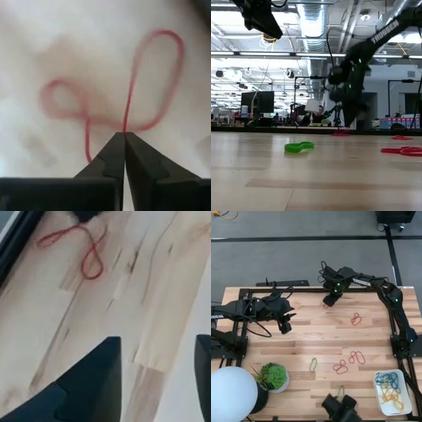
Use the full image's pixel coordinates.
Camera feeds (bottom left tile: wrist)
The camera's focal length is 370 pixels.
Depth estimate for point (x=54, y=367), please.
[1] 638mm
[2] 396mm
[2]
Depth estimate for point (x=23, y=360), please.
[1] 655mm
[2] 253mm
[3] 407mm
[3]
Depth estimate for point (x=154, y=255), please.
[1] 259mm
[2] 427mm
[2]
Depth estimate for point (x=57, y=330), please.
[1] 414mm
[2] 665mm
[1]
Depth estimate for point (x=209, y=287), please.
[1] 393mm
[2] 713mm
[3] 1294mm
[1]
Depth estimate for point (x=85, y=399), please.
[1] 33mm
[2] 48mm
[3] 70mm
[3]
